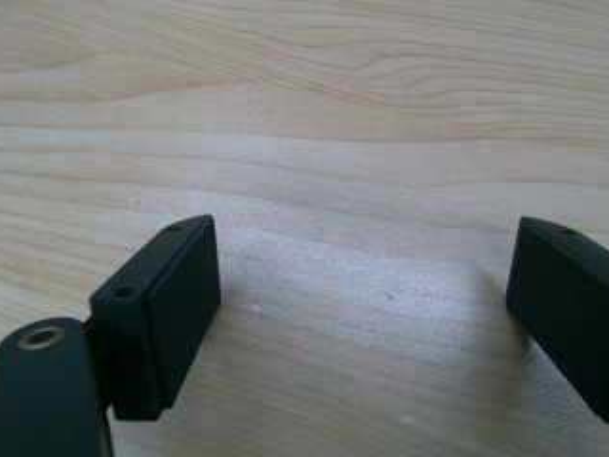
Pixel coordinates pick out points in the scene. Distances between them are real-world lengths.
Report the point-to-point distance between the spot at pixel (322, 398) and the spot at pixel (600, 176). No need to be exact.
10 cm

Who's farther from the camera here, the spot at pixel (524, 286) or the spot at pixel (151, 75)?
the spot at pixel (151, 75)

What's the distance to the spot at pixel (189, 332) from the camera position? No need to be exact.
8 cm

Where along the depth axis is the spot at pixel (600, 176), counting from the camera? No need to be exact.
12 cm

